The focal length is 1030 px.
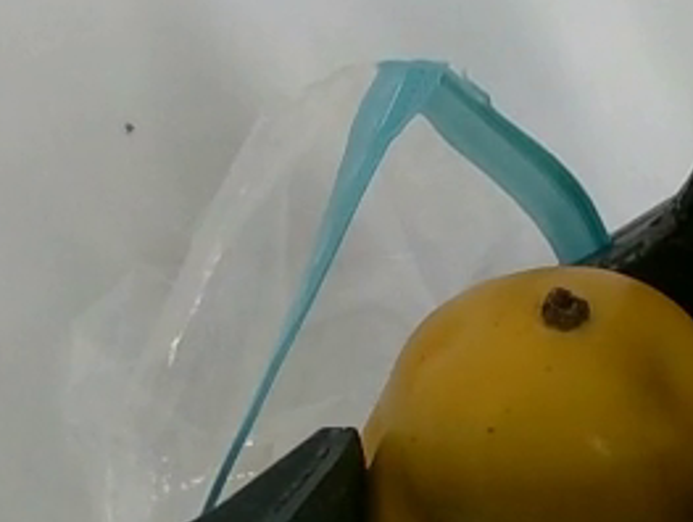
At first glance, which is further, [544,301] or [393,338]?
[393,338]

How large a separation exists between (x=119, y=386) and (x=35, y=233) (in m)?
0.042

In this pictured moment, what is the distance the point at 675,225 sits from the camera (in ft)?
0.518

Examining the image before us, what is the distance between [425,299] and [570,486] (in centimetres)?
17.2

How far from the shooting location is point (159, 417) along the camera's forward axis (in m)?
0.264

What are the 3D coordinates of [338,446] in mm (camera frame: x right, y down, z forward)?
(-1, 24, 136)

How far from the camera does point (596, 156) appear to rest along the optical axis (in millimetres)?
328

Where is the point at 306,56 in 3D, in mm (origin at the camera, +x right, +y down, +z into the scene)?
(-10, -57, 302)

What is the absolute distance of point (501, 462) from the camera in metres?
0.127

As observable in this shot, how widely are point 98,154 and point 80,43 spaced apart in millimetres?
30

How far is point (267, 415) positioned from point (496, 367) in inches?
5.77

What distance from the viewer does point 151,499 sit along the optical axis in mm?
258

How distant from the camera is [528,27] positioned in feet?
1.086

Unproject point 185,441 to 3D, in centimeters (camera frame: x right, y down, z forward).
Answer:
(-3.9, 4.5, 26.4)

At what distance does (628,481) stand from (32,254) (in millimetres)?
179

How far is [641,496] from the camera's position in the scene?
0.124 meters

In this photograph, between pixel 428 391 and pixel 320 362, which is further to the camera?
pixel 320 362

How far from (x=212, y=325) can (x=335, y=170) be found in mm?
57

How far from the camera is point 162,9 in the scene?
0.953 feet

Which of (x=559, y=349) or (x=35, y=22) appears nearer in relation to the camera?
(x=559, y=349)

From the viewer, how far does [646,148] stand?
0.336 metres
